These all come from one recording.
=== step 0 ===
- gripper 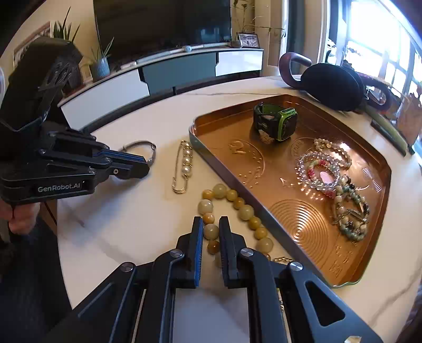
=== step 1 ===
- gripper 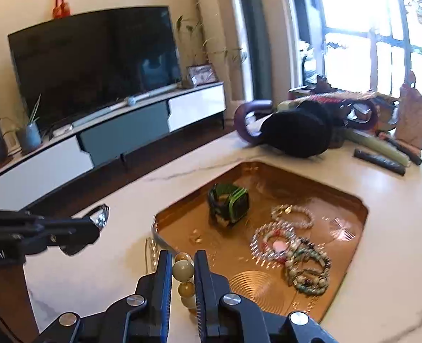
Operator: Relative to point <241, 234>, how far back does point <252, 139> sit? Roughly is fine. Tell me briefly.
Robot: 229mm farther.
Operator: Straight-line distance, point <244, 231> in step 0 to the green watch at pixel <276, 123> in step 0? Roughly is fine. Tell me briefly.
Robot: About 128mm, straight-line.
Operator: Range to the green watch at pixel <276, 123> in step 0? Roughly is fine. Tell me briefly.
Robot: Roughly 172mm.
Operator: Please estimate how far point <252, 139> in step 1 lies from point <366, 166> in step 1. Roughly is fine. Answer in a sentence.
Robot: My estimate is 281mm.
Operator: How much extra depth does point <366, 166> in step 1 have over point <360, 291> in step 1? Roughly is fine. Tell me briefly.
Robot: Around 236mm, I think.
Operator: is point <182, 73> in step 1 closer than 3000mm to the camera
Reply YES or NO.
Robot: YES.
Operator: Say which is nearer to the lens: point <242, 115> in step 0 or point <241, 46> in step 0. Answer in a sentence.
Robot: The nearer one is point <242, 115> in step 0.
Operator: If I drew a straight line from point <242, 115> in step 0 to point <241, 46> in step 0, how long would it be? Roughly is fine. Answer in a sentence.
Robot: I get 1351mm.
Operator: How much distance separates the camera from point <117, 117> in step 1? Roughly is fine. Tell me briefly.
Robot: Around 1141mm.
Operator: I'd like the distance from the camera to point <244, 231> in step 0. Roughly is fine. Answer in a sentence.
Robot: That's 126mm.
